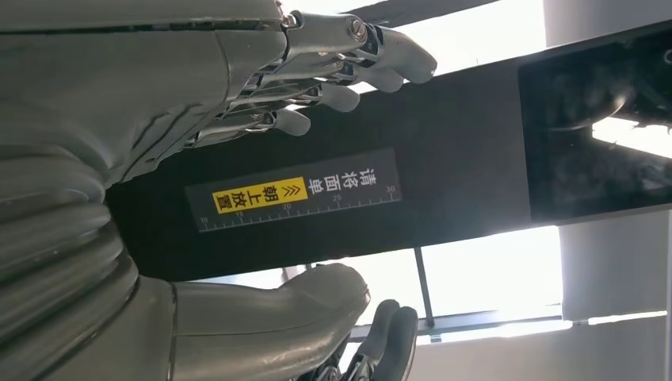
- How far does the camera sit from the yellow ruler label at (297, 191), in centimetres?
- About 30.0 cm
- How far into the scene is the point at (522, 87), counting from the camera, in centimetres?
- About 25.0 cm
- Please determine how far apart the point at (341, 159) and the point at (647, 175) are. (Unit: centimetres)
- About 23.3 cm
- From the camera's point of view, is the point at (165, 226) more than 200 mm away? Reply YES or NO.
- YES
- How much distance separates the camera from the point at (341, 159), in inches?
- About 11.2 in
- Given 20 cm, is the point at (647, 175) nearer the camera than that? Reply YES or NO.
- NO
